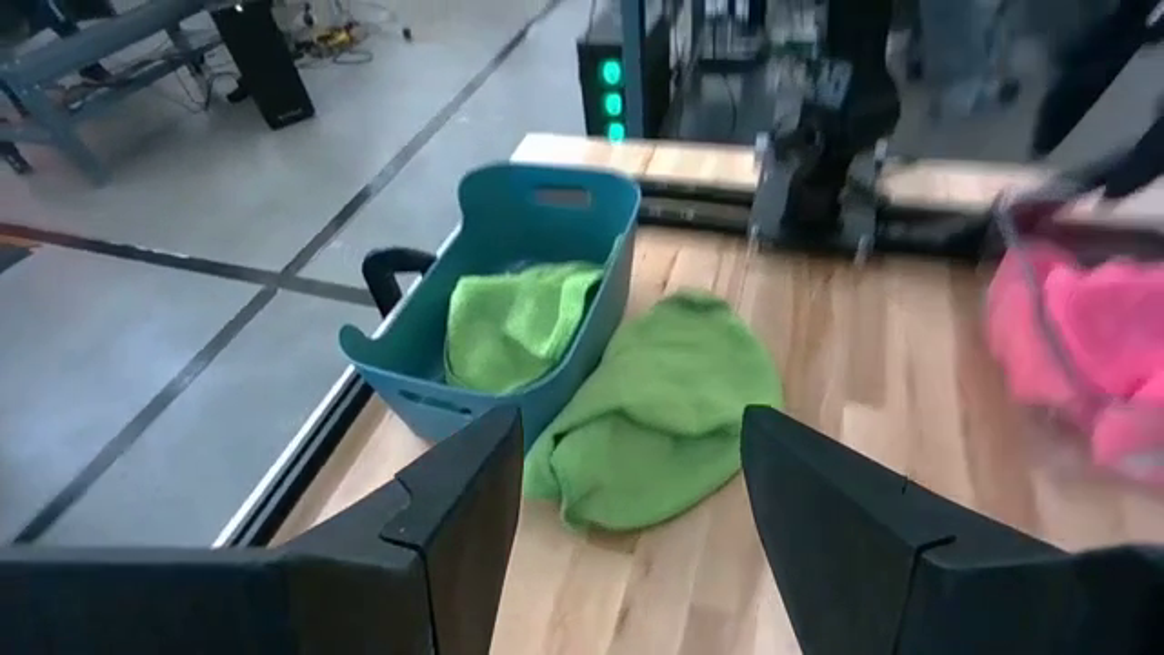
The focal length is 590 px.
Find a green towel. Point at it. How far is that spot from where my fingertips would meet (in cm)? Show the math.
Where the fingertips would meet: at (640, 435), depth ≈ 11.0 cm
Green towel: at (637, 452), depth ≈ 43.9 cm
Ahead = object depth - fingertip depth = 43.9 - 11.0 = 32.9 cm
Right of the fingertips ≈ 2.8 cm
Down from the fingertips ≈ 7.0 cm
Straight-line distance = sqrt(ahead^2 + right^2 + down^2) = sqrt(32.9^2 + 2.8^2 + 7.0^2) = 33.8 cm
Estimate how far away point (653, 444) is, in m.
0.45
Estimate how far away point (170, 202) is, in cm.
257.2
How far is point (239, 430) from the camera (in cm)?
162.7
